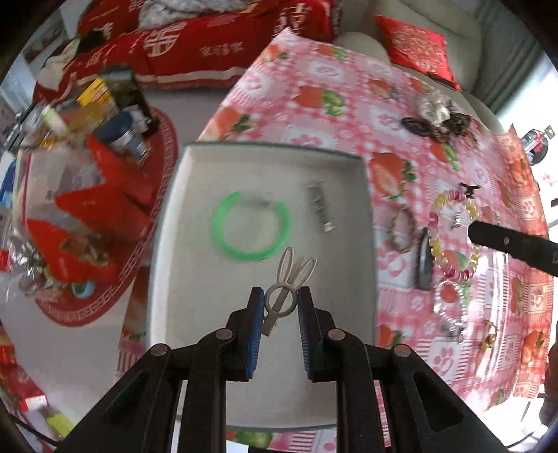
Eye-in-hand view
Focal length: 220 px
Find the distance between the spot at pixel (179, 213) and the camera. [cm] 22 centimeters.
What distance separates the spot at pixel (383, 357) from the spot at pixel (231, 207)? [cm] 20 centimeters.
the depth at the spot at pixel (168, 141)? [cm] 50 centimeters.
